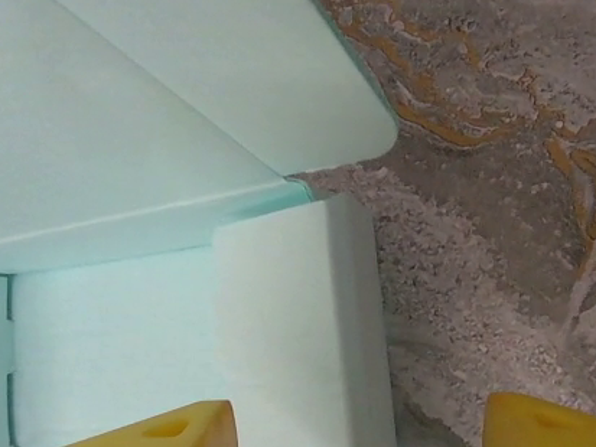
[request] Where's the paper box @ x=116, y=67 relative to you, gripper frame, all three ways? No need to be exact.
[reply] 1 inch left, 2 inches up and 0 inches forward in the hand's frame.
